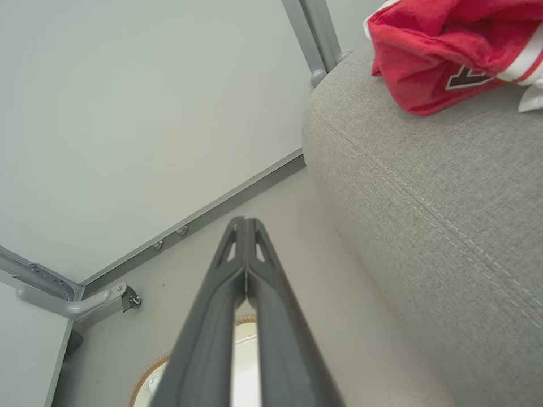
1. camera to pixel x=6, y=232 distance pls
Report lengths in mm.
Pixel x=6, y=232 lies at roughly 715 millimeters from the camera.
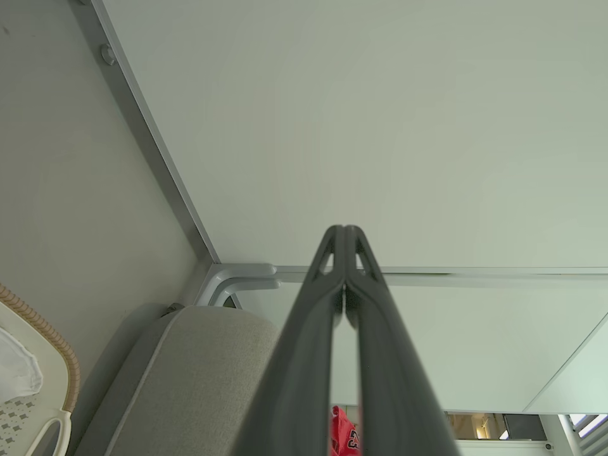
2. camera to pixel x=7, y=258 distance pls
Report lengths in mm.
Pixel x=7, y=258 lies at roughly 480 millimeters from the camera.
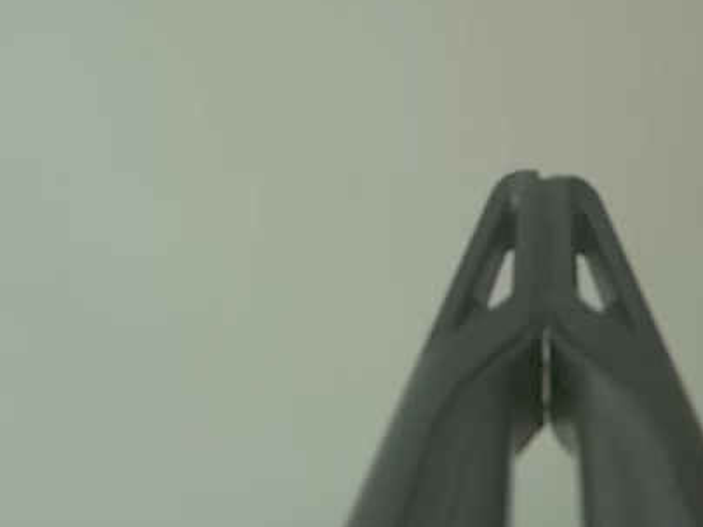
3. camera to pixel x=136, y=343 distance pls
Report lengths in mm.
Pixel x=136, y=343 lies at roughly 910 millimeters from the camera.
